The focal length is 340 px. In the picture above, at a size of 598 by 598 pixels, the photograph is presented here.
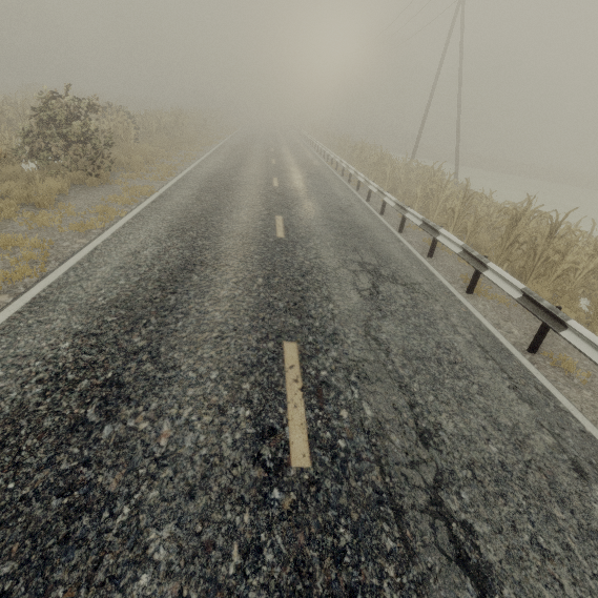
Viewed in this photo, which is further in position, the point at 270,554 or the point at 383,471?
the point at 383,471

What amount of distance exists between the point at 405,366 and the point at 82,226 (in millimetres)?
7395

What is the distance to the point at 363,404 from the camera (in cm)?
371

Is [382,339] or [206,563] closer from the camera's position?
[206,563]

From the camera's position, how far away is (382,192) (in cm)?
1192

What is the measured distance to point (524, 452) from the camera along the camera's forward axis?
3485 millimetres

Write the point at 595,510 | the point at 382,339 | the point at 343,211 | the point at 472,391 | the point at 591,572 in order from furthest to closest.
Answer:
1. the point at 343,211
2. the point at 382,339
3. the point at 472,391
4. the point at 595,510
5. the point at 591,572

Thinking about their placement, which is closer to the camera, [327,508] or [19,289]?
[327,508]

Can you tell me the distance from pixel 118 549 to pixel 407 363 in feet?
11.5

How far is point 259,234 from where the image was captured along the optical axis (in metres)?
7.94

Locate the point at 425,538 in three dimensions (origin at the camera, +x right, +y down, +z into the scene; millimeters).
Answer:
(964, 1822, 2592)

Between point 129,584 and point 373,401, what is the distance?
8.34 feet

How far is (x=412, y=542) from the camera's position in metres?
2.55

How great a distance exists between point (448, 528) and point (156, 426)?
261cm

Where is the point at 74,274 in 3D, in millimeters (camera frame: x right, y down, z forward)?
(-3570, -395, 5439)

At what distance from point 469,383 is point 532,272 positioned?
16.4ft

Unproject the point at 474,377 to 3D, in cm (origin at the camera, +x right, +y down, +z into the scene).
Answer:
(234, 104, 445)

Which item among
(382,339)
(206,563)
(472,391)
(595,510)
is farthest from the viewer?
(382,339)

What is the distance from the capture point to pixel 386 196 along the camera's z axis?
37.7 ft

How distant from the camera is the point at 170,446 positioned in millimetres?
2989

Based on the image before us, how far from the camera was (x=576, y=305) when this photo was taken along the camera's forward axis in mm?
6774

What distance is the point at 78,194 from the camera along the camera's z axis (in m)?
9.55
